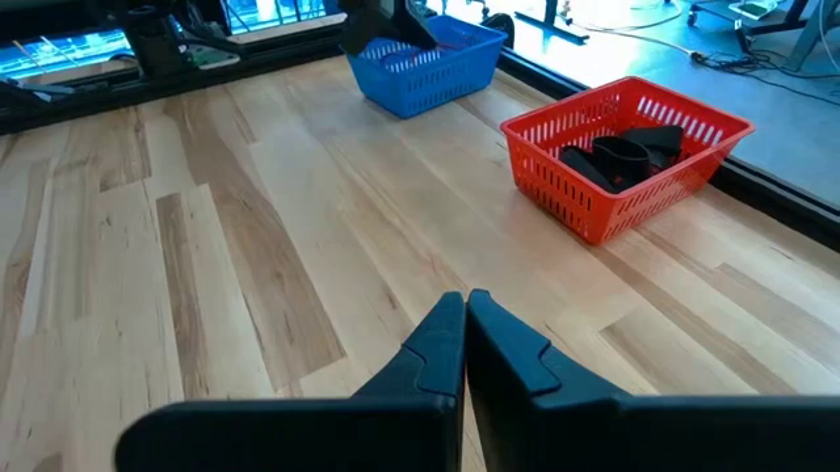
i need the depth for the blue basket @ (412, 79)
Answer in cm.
41.7
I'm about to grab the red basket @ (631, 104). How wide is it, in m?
0.162
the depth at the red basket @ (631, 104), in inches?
14.6
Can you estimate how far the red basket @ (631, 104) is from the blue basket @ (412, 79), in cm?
20.2
